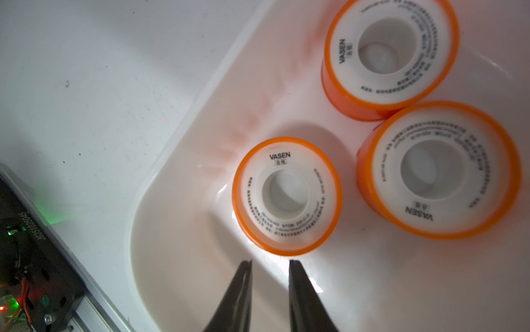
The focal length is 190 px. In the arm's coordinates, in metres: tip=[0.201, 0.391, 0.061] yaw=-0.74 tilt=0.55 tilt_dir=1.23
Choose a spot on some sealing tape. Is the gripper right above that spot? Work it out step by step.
Sealing tape: pixel (286, 195)
Going straight down, the gripper lands at: (275, 254)
Error right in the image ≈ 0.004 m
Error up in the image ≈ 0.032 m
Image right, in the arm's axes = (cos(yaw), sin(yaw)) = (cos(-0.74), sin(-0.74)) = (0.738, -0.674)
Image up, in the arm's axes = (-sin(yaw), cos(yaw)) = (0.674, 0.738)
Move = error right · image right + error up · image up = 0.004 · (0.738, -0.674) + 0.032 · (0.674, 0.738) = (0.025, 0.021) m
New position = tip + move = (0.201, 0.391) + (0.025, 0.021) = (0.226, 0.412) m
Distance to move = √(0.025² + 0.021²) = 0.033 m
Lined up (within 0.02 m)? 0.033 ≥ 0.02, so no
